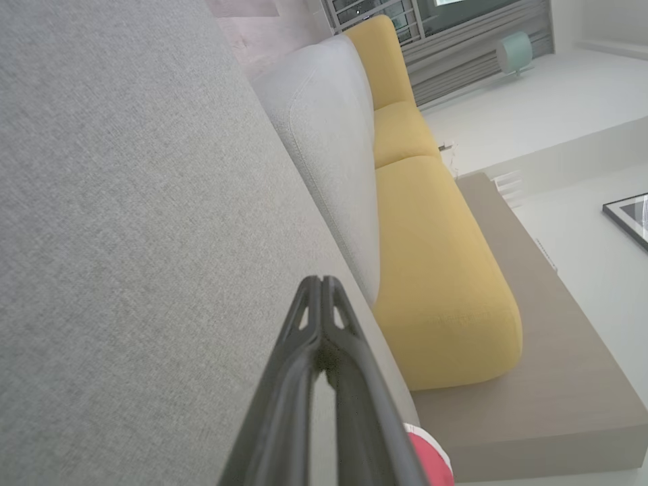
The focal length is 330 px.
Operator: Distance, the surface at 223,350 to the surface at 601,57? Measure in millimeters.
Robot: 3840
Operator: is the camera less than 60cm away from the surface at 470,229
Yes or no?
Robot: No
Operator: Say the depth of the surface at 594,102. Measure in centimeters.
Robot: 210.5
